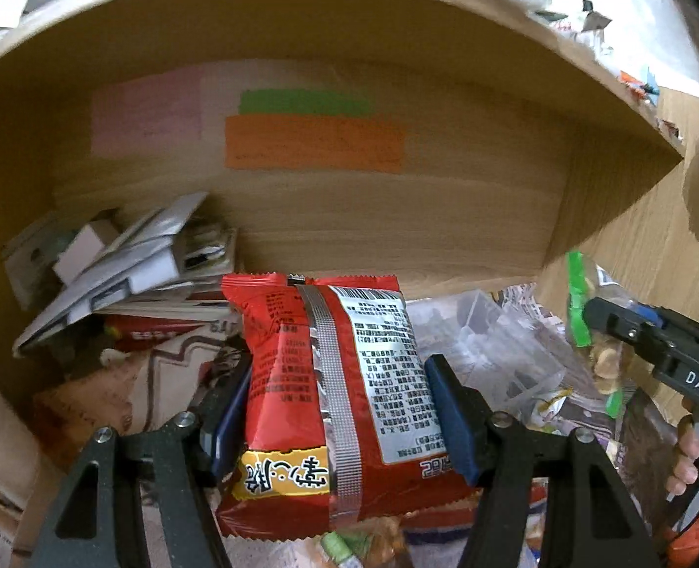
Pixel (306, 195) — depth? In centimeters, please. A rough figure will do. Approximately 34 centimeters.
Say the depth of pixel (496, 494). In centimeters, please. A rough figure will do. Approximately 5 centimeters.
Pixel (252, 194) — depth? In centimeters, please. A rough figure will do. Approximately 32 centimeters.
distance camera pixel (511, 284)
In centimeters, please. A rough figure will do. Approximately 49 centimeters.
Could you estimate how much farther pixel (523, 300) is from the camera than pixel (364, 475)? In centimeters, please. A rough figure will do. Approximately 42 centimeters.
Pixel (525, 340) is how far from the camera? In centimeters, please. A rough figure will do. Approximately 40 centimeters.
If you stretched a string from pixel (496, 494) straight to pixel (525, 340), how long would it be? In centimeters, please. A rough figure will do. Approximately 42 centimeters.
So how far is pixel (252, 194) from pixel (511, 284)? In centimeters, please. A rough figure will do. Approximately 45 centimeters.
